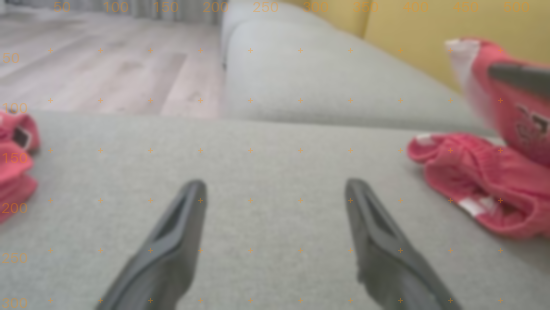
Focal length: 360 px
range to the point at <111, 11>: 137in
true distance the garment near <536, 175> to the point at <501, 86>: 3in
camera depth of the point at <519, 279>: 10in
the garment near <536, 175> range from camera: 11in
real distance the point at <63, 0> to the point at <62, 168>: 153in
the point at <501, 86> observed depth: 11in
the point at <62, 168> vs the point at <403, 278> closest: the point at <403, 278>
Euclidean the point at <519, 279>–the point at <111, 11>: 157in
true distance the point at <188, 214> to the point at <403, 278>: 2in
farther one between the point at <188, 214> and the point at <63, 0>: the point at <63, 0>
